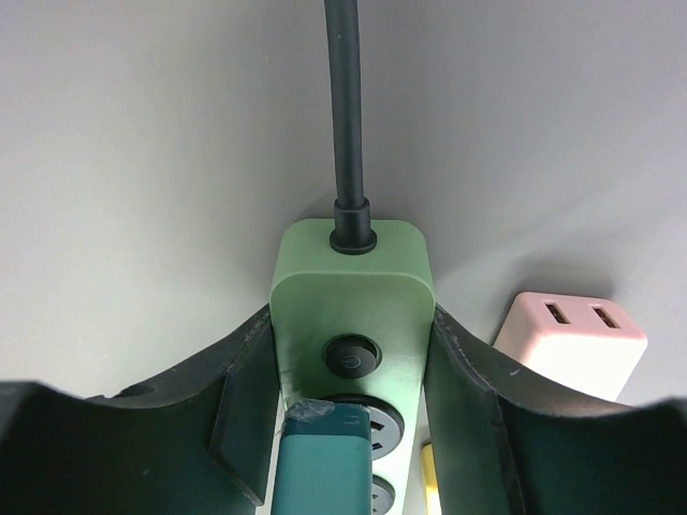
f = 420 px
Is a pink plug visible? -> Yes
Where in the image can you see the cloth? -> Not visible
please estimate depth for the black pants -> Not in the image
